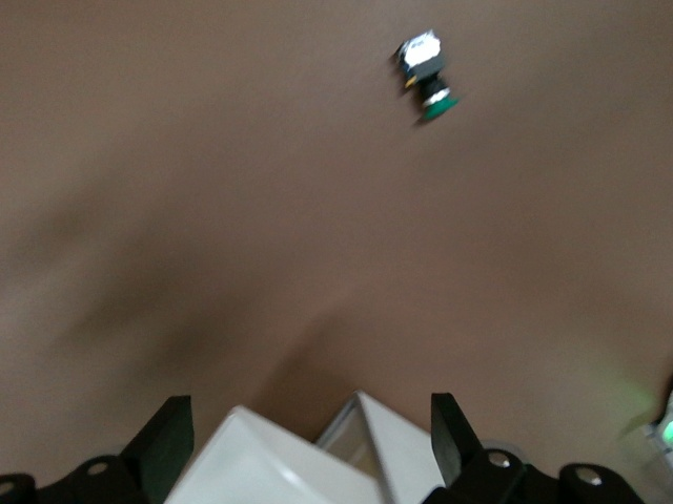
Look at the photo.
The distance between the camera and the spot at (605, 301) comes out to 52.6 centimetres.
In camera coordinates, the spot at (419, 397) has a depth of 52.4 centimetres.
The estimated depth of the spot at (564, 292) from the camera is 51.6 centimetres.
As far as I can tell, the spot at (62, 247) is 42.8 centimetres from the camera.
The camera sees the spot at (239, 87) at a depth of 41.6 centimetres.
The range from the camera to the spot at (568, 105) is 46.2 centimetres.
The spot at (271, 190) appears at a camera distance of 44.4 centimetres.
